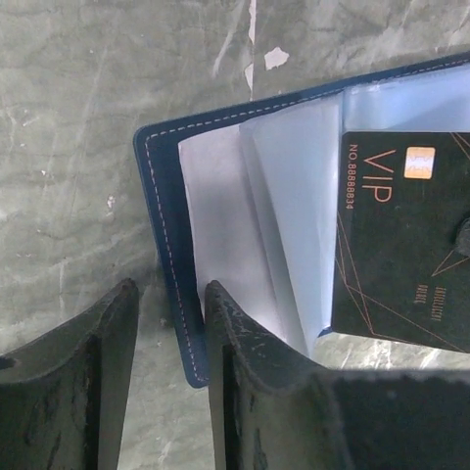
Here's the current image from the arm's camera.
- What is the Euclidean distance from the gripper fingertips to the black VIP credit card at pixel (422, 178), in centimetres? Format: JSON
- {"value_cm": 9.6}
